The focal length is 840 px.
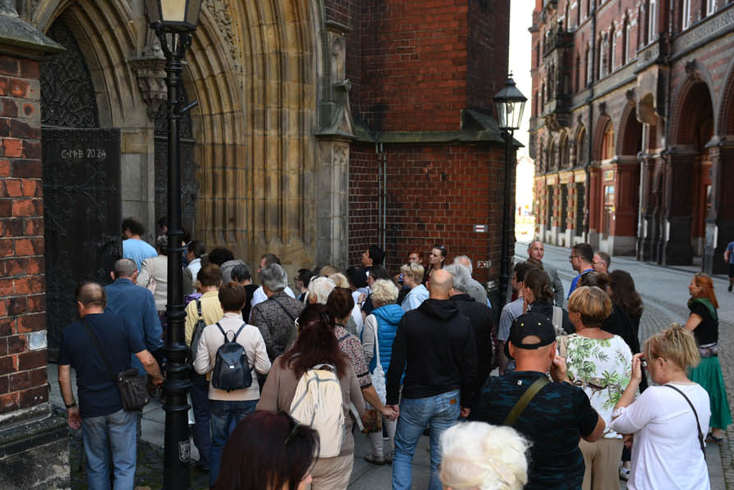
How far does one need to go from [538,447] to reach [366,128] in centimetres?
1037

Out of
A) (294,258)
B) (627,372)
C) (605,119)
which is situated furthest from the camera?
(605,119)

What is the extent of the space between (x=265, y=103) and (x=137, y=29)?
2315 millimetres

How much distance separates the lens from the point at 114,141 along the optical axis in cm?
852

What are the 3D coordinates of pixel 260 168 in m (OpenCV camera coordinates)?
(-1.42, -1.01, 11.19)

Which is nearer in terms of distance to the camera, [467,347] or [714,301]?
[467,347]

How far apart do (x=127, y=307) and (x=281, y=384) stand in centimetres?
158

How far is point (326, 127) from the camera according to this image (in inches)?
450

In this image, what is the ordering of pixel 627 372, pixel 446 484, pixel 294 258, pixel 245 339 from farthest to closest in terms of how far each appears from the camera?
pixel 294 258 → pixel 245 339 → pixel 627 372 → pixel 446 484

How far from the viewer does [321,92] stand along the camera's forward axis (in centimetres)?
1155

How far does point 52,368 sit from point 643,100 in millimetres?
31251

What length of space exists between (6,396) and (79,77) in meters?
5.44

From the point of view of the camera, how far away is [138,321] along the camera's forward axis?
544 centimetres

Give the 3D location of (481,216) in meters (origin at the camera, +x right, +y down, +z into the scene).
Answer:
(1.81, -0.44, 13.29)

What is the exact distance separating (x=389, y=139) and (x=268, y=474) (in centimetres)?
1145

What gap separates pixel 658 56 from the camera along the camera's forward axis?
33.6 metres

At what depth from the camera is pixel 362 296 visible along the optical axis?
25.7 ft

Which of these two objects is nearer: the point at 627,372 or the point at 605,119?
the point at 627,372

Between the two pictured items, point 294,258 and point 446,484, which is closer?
point 446,484

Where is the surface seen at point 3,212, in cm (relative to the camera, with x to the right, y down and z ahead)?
(-199, -18, 458)

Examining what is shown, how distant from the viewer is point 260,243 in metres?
11.1

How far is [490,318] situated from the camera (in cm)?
607

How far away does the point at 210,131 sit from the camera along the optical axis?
11.0 m
